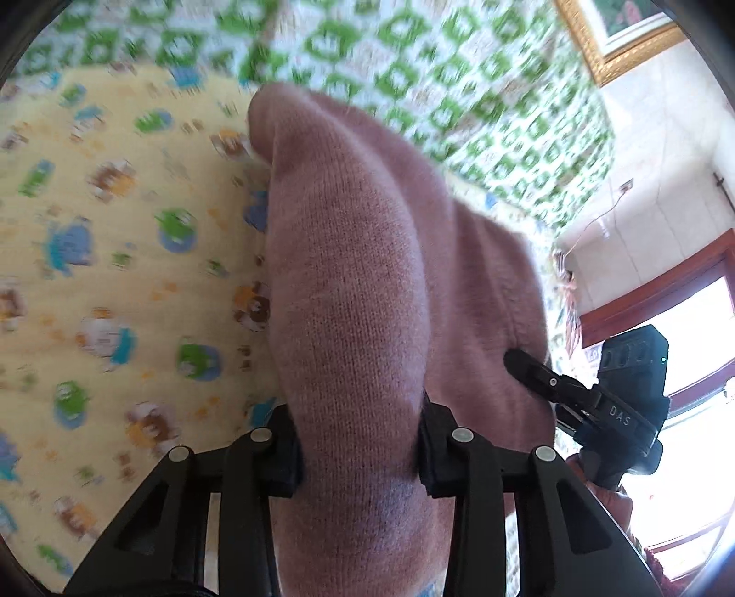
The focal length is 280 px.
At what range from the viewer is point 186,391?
0.400 ft

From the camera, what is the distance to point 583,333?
1.455 metres

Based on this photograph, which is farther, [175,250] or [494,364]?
[494,364]

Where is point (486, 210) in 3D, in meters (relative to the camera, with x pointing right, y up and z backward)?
(0.192, 0.152, -0.391)

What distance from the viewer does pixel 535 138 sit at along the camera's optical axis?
319 millimetres

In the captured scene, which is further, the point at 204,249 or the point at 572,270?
the point at 572,270

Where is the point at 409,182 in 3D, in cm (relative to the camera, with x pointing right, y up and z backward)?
(3.0, 7.9, -16.3)

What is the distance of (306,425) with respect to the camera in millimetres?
75

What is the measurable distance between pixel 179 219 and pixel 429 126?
0.285 metres

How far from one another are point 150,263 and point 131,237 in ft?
0.068

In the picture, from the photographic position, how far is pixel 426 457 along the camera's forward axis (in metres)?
0.072

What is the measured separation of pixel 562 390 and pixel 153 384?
0.239 meters

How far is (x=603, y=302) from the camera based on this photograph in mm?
1360

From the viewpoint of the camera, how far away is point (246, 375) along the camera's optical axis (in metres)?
0.145

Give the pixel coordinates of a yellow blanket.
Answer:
(115, 285)

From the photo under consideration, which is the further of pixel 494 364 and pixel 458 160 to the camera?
pixel 458 160

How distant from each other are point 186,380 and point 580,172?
2.353 ft

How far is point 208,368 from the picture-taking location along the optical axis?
0.434 ft

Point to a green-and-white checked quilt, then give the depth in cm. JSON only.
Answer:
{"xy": [459, 92], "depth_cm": 23.6}
